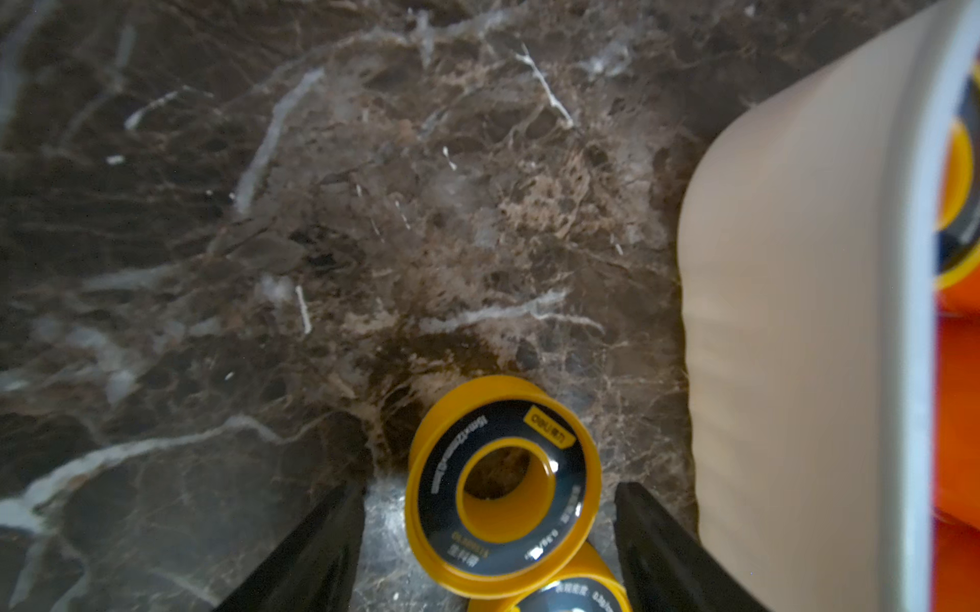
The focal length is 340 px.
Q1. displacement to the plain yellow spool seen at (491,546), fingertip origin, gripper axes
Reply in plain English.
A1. Travel 1 millimetre to the right, 13 millimetres down and 5 millimetres back.

